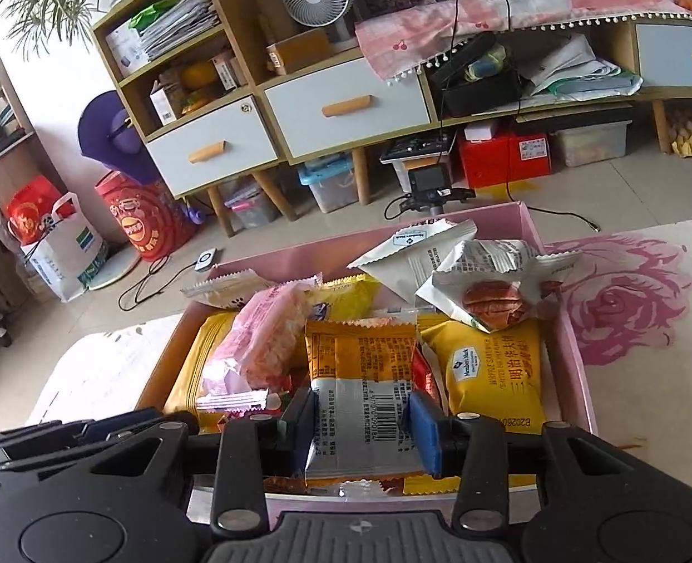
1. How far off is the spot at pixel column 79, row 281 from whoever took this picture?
57.3 inches
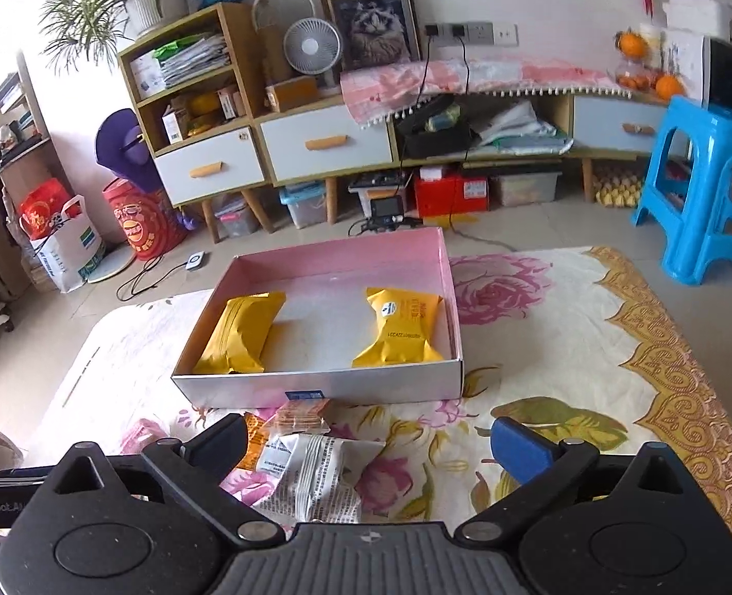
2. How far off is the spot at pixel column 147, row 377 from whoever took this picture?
15.3 inches
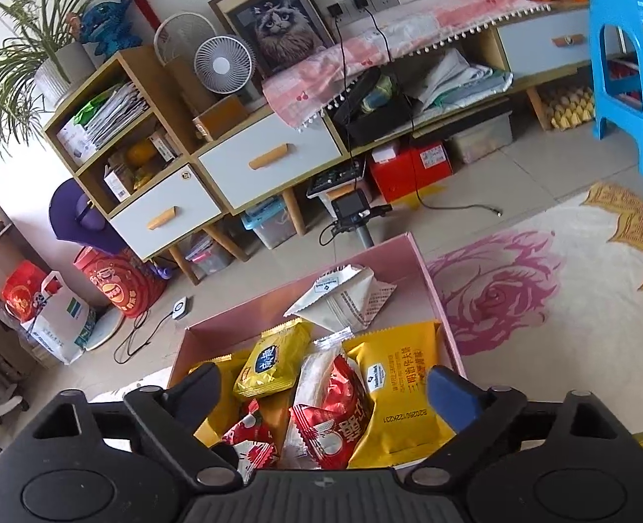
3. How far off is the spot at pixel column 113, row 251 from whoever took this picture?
47.3 inches
